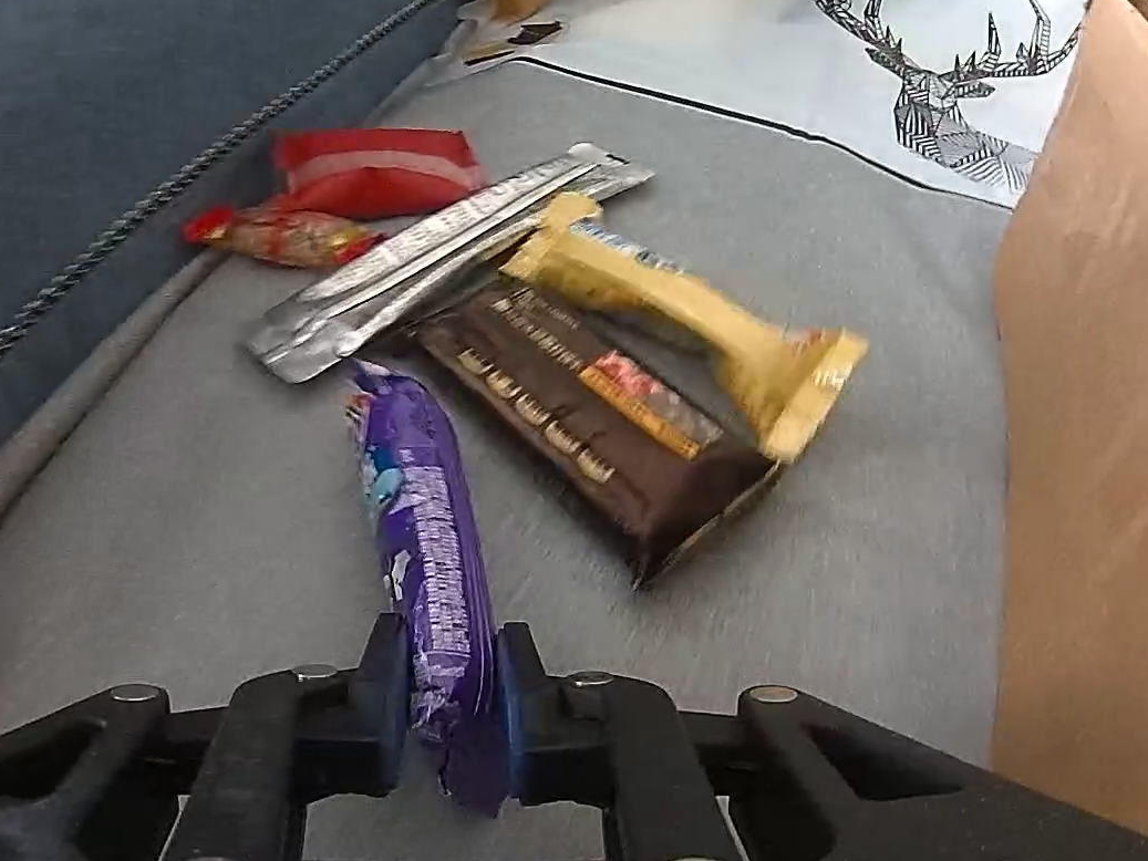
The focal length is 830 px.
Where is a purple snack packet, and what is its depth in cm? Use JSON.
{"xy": [410, 465], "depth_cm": 16.0}
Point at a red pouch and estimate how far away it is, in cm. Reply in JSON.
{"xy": [337, 170], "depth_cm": 29.0}
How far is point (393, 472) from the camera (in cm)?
16.0
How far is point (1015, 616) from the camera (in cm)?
17.4
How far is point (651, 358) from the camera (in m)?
0.24
